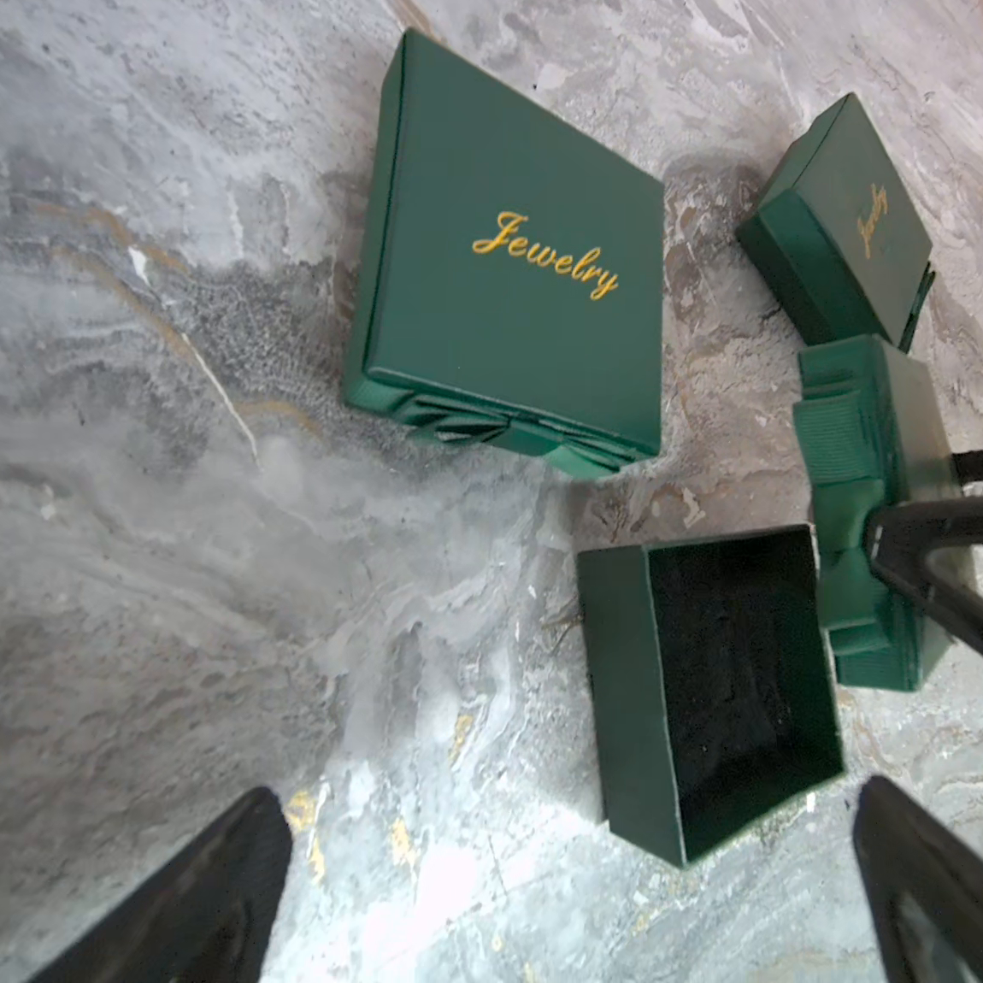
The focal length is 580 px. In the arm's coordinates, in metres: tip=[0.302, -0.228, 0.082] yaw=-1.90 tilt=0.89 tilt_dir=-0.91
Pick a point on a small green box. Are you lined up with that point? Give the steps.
Small green box: pixel (832, 237)
Spot straight below the gripper: (424, 744)
Error right in the picture ≈ 0.147 m
Error up in the picture ≈ 0.173 m
Picture right, in the arm's axes = (cos(yaw), sin(yaw)) = (cos(-1.90), sin(-1.90)) = (-0.323, -0.946)
Picture up, in the arm's axes = (-sin(yaw), cos(yaw)) = (0.946, -0.323)
Move = error right × picture right + error up × picture up = 0.147 × (-0.323, -0.946) + 0.173 × (0.946, -0.323) = (0.116, -0.195) m
Target = tip + move = (0.302, -0.228) + (0.116, -0.195) = (0.418, -0.423) m
Length of the move = √(0.116² + (-0.195)²) = 0.227 m
Lined up (within 0.02 m)? 0.227 ≥ 0.02, so no
